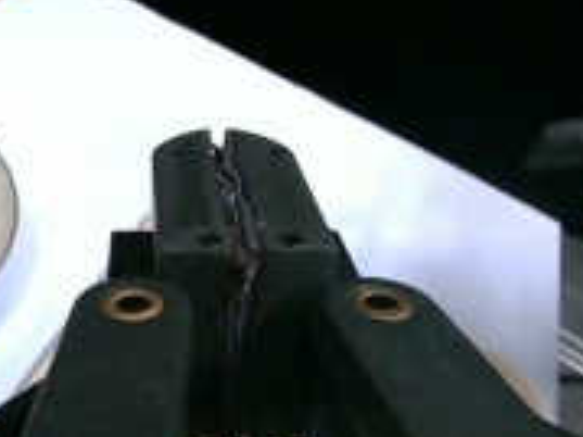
Q: If I'm looking through this camera, how far away is the point at x=284, y=249?
Options: 8 cm | 37 cm | 4 cm | 17 cm
A: 8 cm
Q: If I'm looking through this camera, how far away is the point at x=112, y=311?
Options: 11 cm | 4 cm | 7 cm
A: 7 cm
Q: If I'm looking through this camera, how far away is the point at x=392, y=386?
Options: 4 cm | 7 cm | 19 cm | 11 cm
A: 7 cm
